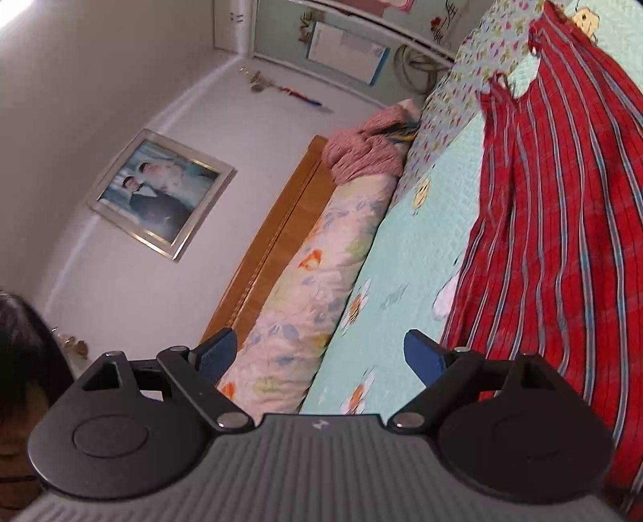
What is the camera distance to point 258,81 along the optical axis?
7.271 ft

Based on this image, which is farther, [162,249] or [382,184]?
[162,249]

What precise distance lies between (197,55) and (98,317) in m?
2.23

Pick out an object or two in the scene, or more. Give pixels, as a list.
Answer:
- mint quilt (398, 273)

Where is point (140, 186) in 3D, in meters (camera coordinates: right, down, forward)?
(-1.334, -0.567, 1.812)

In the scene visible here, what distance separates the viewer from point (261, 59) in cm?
230.8

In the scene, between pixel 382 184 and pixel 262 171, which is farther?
pixel 262 171

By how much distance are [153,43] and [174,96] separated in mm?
578

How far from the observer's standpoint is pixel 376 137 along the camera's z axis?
1.33 meters

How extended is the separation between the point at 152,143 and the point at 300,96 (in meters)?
1.27

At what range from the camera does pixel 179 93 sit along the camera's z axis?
6.659ft

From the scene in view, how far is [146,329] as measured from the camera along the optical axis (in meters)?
1.55

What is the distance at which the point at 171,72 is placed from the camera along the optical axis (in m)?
1.82

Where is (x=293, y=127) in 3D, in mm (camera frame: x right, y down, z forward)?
(-240, -1058, 2131)

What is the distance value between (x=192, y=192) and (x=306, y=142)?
91.0 cm

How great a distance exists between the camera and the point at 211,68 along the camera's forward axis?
215.8cm

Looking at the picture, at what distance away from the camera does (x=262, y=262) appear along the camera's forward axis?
5.449ft

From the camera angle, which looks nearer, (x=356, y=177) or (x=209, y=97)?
(x=356, y=177)
